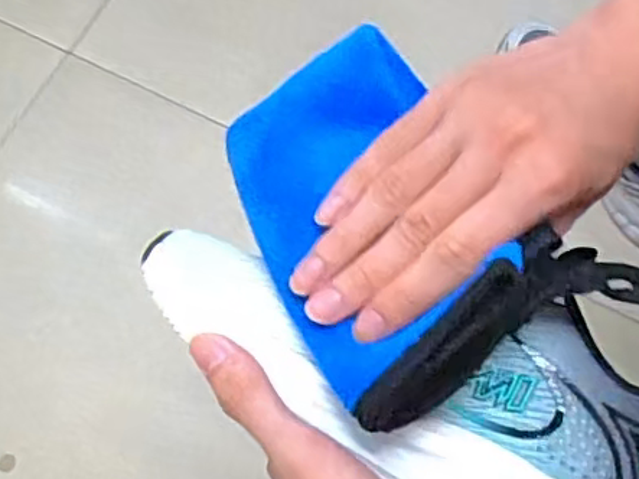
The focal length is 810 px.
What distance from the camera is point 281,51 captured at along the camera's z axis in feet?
3.40

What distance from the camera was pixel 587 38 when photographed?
32.8 cm

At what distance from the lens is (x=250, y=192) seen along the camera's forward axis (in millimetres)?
340

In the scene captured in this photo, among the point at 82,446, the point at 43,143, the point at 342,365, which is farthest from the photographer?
the point at 43,143

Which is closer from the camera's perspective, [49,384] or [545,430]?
[545,430]

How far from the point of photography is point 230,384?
0.32 meters

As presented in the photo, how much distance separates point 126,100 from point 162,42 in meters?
0.09

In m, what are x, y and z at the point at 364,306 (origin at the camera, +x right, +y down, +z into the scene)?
(0.017, 0.026, 0.307)

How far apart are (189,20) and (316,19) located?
163 millimetres

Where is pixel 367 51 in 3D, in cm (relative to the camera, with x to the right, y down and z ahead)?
(2.0, -7.9, 33.6)

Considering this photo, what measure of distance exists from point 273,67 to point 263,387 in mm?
765

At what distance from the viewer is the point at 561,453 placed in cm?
32.1

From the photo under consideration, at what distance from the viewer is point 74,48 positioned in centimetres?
102.1

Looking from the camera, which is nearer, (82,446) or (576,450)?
(576,450)

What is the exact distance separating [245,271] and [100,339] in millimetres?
580

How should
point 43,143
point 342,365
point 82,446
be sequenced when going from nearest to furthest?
point 342,365, point 82,446, point 43,143

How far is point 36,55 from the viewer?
1033 millimetres

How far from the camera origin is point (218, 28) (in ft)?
3.38

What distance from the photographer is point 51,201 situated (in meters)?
0.97

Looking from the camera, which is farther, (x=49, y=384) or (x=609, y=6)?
(x=49, y=384)

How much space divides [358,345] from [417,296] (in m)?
0.03

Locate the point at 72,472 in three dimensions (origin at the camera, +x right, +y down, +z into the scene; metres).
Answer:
(-0.253, 0.239, 0.840)

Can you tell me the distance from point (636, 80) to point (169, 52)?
0.78m
